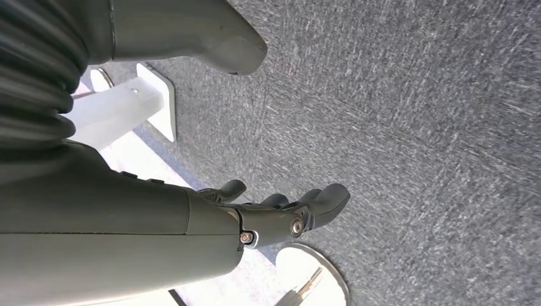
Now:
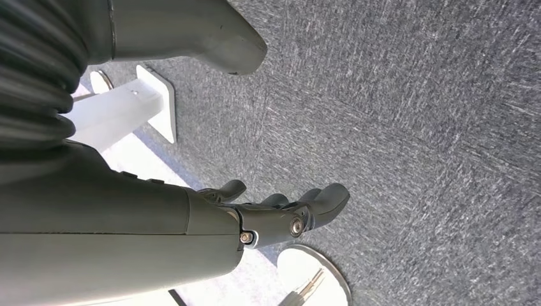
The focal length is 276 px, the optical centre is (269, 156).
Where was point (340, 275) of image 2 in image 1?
[338, 274]
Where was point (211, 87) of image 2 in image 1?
[211, 86]
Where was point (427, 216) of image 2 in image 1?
[425, 215]
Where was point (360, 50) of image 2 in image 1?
[360, 49]
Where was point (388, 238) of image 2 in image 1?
[386, 237]
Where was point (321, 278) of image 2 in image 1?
[319, 277]
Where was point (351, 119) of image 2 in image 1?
[350, 118]
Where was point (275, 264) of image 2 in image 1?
[273, 263]
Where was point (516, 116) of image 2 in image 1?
[514, 116]
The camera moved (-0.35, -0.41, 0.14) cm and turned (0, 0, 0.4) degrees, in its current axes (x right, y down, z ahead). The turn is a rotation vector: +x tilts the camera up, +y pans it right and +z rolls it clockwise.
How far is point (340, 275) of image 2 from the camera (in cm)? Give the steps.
Same point in image 1: (338, 274)
Lens distortion: small
With the camera's turn undone = (338, 274) rotated by (0, 0, -0.4) degrees = (339, 274)
Disparity in x = 339 − 340 = -1 px, too small to triangulate
Estimated depth ≈ 100.3 cm
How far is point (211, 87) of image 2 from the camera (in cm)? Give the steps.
Same point in image 1: (211, 86)
Lens distortion: small
With the camera's turn undone = (211, 86) rotated by (0, 0, -0.4) degrees = (211, 86)
Disparity in y = 86 − 87 = -1 px, too small to triangulate
Estimated depth ≈ 106.6 cm
